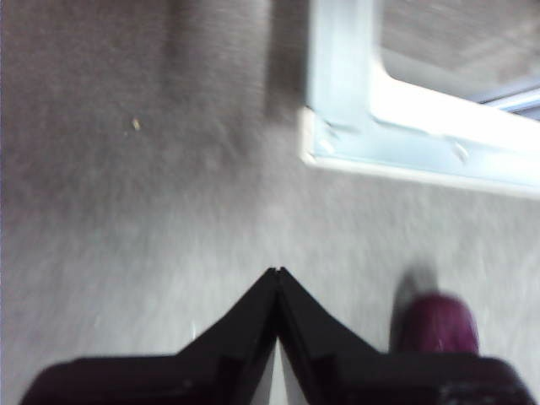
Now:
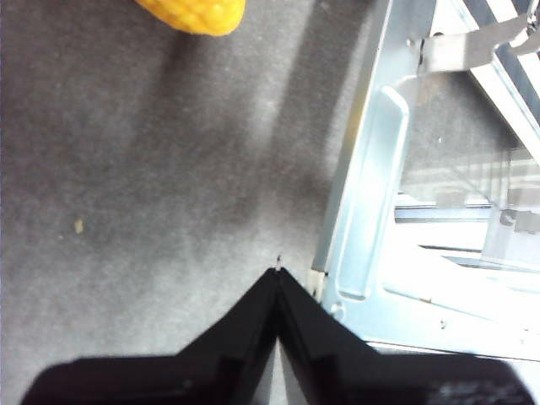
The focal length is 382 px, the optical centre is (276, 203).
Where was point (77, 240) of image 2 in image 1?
[138, 135]
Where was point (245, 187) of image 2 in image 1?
[265, 77]
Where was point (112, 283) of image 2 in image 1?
[173, 168]
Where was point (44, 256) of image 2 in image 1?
[117, 149]
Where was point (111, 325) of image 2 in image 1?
[181, 200]
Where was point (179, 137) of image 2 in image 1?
[195, 43]
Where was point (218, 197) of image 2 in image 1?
[242, 89]
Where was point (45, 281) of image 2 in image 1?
[123, 168]
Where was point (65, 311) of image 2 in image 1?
[143, 190]
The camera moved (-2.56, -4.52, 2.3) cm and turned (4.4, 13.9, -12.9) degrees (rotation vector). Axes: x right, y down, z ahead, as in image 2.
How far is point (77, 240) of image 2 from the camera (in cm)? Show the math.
Same point in image 1: (138, 135)
Lens distortion: small
Without the rotation = (138, 135) rotated by (-4.4, -13.9, 12.9) degrees = (43, 115)
Parallax in y = 115 - 240 = -125 px
Pixels from centre = 115 - 203 = -88 px
Depth = (focal length × move down - pixels from centre × move ahead) / parallax = (382 × (-4.52) - (-88) × 2.3) / (-125) = (-1726.64 - (-202.4)) / (-125) = -1524.24 / (-125) = 12.2 cm
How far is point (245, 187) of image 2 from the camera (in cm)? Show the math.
Same point in image 1: (265, 77)
Lens distortion: small
Without the rotation = (265, 77) rotated by (-4.4, -13.9, 12.9) degrees = (198, 96)
Parallax in y = 96 - 187 = -91 px
Pixels from centre = 96 - 203 = -107 px
Depth = (focal length × move down - pixels from centre × move ahead) / parallax = (382 × (-4.52) - (-107) × 2.3) / (-91) = (-1726.64 - (-246.1)) / (-91) = -1480.54 / (-91) = 16.3 cm
